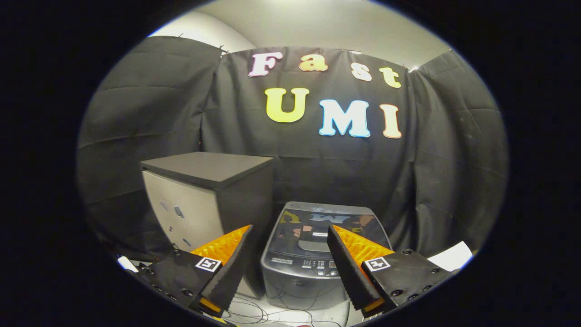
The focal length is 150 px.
- How much distance separates the camera from the surface at <192, 85> in m?
- Roughly 0.703 meters
- In three-dimensional space, how far apart are the surface at <216, 155> and the boxy cabinet at <204, 200> in m?
- Roughly 0.303 meters
- From where the camera stands, is the surface at <340, 152> or the surface at <182, 202> closer?
- The surface at <182, 202>
- Give me the depth of the boxy cabinet at <204, 200>. Use m.
- Roughly 0.245 meters
- How far is the surface at <297, 131> located from the surface at <407, 128> in m?
- Roughly 0.893 meters
- Please give distance of the surface at <340, 152> from the surface at <182, 202>. Use m.
- Roughly 0.938 meters
- the depth at the surface at <286, 150> in m?
- Roughly 1.019 meters
- Say the depth of the surface at <216, 155>. Use m.
- Roughly 0.497 meters
